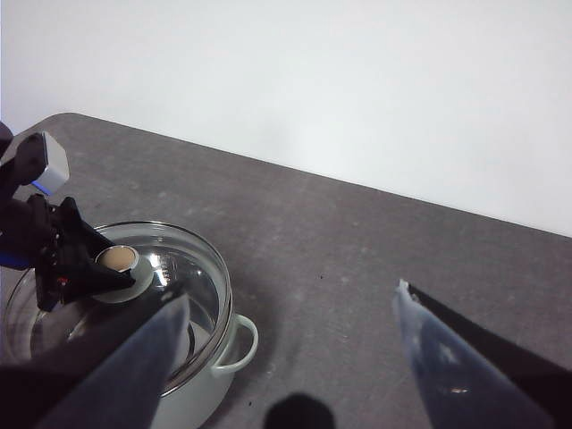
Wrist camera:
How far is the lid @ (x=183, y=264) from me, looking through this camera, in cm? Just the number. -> 53.1
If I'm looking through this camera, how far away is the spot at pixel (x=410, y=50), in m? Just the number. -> 0.695
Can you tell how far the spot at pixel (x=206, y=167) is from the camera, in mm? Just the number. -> 907
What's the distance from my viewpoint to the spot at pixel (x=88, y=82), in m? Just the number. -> 0.991
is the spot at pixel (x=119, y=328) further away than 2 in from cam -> yes
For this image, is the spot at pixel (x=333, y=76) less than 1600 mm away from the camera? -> yes
